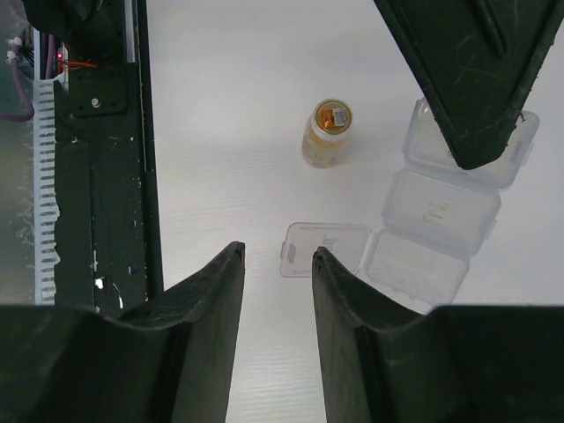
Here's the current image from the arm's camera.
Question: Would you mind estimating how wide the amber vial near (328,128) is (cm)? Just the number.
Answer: 4.4

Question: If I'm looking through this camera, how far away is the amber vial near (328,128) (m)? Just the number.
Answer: 0.331

